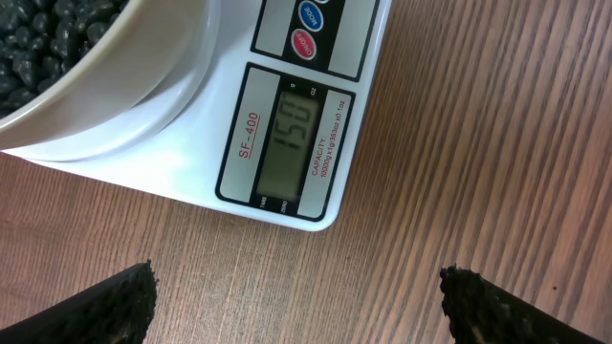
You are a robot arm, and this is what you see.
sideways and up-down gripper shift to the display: left by 0.008 m and up by 0.014 m
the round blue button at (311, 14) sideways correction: right by 0.003 m
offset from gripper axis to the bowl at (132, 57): left by 0.044 m and up by 0.064 m
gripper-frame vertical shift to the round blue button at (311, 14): up by 0.075 m
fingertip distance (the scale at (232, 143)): 0.081 m
